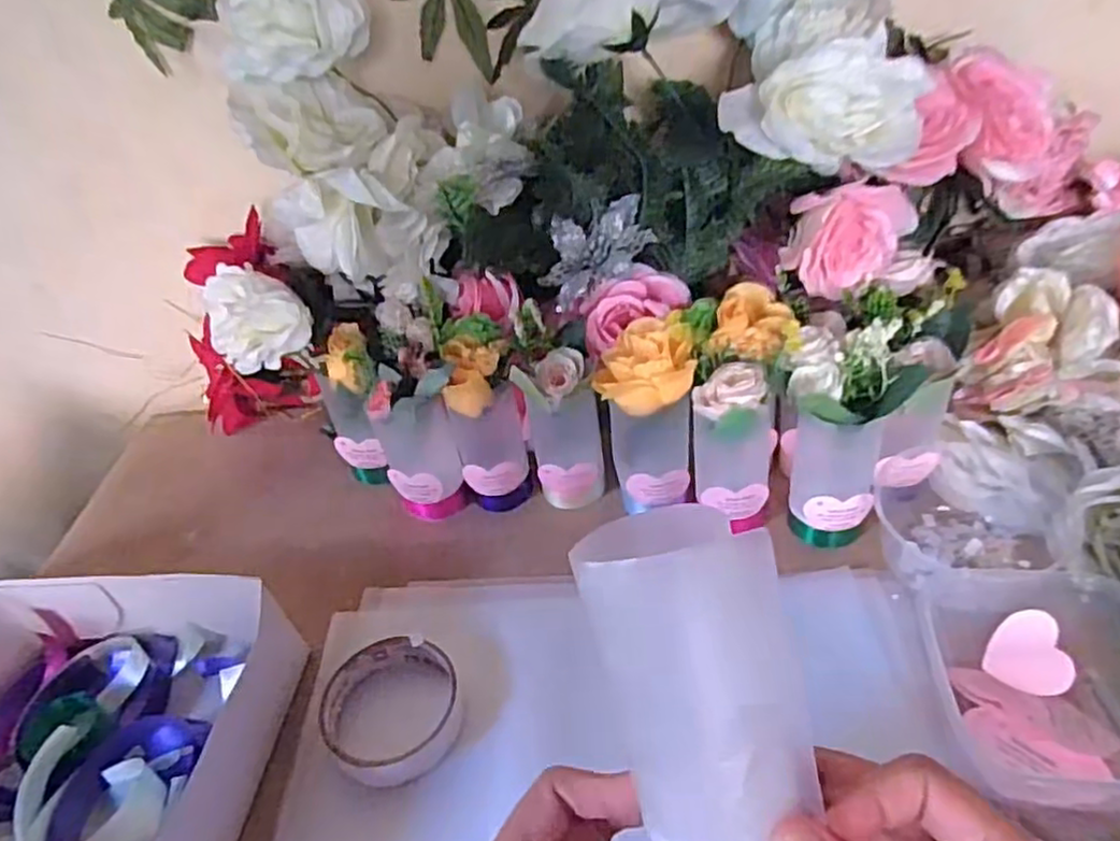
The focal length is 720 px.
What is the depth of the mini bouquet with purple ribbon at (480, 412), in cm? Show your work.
Edges: (460, 317), (511, 509)
Physical span ≈ 15.0 cm
Apparent span = sqrt((511 - 460)^2 + (509 - 317)^2) = 199 px
Depth = focal length * physical span / apparent span = 720 * 15.0 / 199 = 54.3 cm
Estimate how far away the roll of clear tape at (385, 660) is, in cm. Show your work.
Edges: (393, 636), (393, 786)
Physical span ≈ 9.0 cm
Apparent span = 786 - 636 = 150 px
Depth = focal length * physical span / apparent span = 720 * 9.0 / 150 = 43.2 cm
